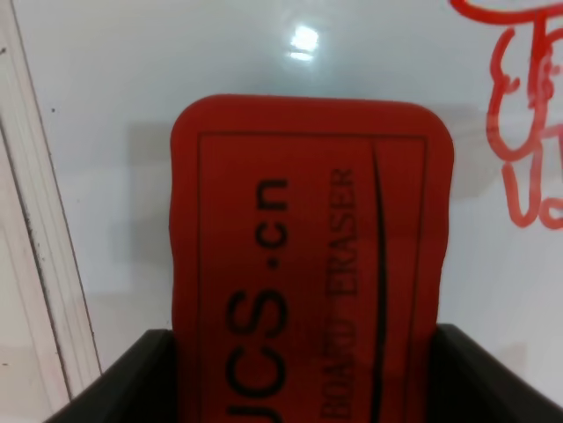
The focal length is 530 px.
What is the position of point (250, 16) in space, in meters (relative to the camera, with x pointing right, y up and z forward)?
(-0.010, 0.053, 0.144)

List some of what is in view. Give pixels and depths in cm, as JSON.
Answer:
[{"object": "eraser", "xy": [309, 247], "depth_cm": 11.0}, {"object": "whiteboard", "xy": [264, 52], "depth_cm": 14.6}]

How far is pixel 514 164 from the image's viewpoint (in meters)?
0.157

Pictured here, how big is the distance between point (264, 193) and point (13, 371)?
4.31 inches

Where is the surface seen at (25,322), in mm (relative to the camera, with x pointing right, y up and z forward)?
(-78, -32, 160)

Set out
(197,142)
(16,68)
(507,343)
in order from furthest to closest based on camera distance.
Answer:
(507,343) → (16,68) → (197,142)

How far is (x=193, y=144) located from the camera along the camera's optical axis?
10.7 cm

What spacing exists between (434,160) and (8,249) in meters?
0.121

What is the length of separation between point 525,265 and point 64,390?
147 millimetres

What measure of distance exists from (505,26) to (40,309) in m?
0.155

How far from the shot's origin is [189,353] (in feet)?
0.373

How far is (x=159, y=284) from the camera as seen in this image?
0.525 ft

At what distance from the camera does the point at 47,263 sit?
156 mm

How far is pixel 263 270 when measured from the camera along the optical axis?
0.365ft

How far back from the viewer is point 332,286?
0.366ft

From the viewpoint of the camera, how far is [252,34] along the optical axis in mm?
145

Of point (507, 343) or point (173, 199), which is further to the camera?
point (507, 343)

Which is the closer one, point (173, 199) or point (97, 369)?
point (173, 199)
